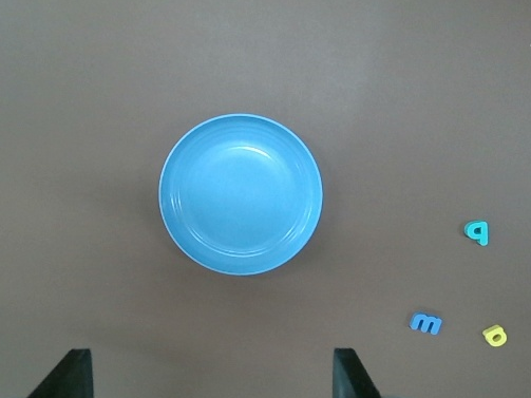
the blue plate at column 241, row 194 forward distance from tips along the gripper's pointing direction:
35.1 cm
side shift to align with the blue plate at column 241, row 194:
1.1 cm right
